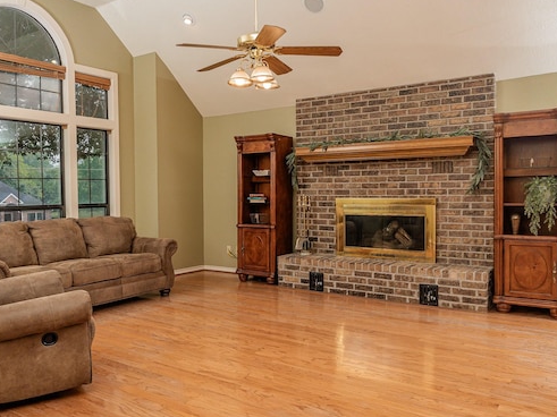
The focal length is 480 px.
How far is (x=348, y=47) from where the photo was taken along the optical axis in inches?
227

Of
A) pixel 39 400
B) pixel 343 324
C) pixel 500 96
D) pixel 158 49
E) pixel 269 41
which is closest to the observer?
pixel 39 400

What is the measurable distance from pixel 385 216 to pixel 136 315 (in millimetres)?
3308

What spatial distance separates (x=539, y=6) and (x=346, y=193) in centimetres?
295

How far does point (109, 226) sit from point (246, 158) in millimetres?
2242

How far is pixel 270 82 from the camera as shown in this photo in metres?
4.07

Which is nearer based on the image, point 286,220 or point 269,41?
point 269,41

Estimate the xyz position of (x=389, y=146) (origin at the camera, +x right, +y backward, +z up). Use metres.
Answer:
(1.33, -5.88, 0.74)

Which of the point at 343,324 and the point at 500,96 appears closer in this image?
the point at 343,324

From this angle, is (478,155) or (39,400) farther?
(478,155)

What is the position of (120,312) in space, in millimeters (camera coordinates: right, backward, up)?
(-1688, -5039, -1111)

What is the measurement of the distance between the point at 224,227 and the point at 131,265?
2429 millimetres

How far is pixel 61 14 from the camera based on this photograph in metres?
6.00

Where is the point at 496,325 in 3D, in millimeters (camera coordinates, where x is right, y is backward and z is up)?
(2043, -4678, -1106)

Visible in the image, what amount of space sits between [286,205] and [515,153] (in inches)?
115

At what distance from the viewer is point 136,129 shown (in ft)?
23.0

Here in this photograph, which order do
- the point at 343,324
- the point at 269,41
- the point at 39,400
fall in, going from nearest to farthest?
the point at 39,400, the point at 269,41, the point at 343,324

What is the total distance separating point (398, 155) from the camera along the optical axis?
5928 millimetres

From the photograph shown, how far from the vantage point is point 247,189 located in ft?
23.2

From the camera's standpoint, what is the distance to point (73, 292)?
2913 millimetres

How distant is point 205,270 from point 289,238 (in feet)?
5.53

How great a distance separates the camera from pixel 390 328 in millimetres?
4555

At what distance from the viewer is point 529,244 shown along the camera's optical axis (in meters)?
5.06
